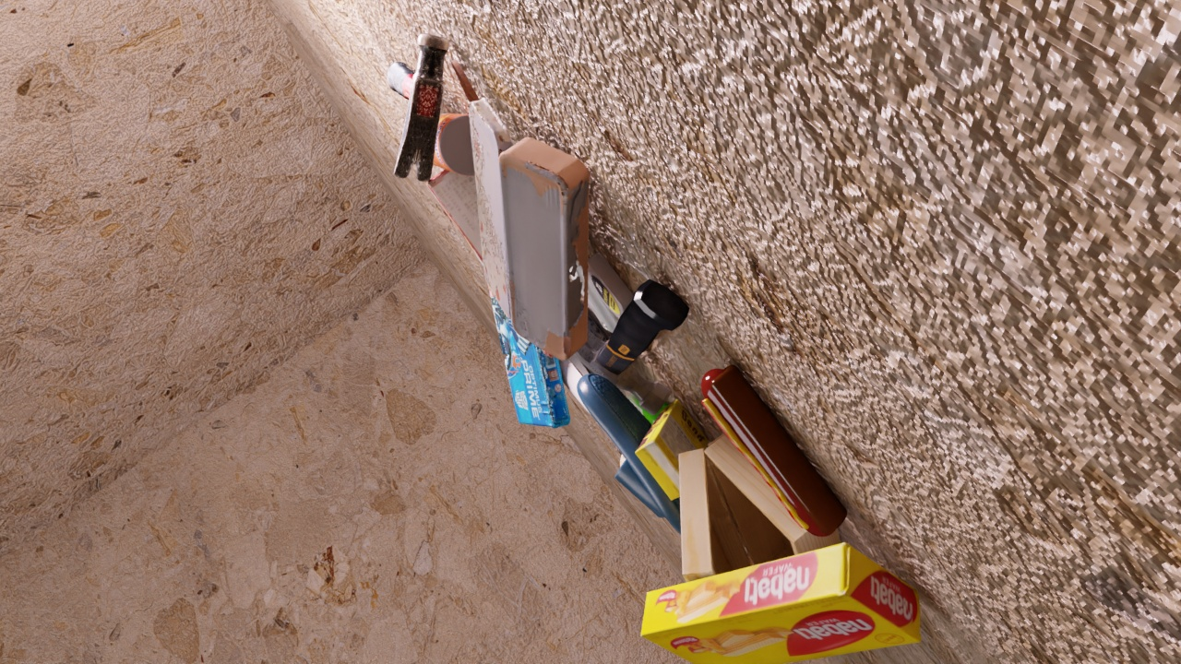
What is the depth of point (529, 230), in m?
0.736
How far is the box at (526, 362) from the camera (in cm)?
121.5
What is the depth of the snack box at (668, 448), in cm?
87.5
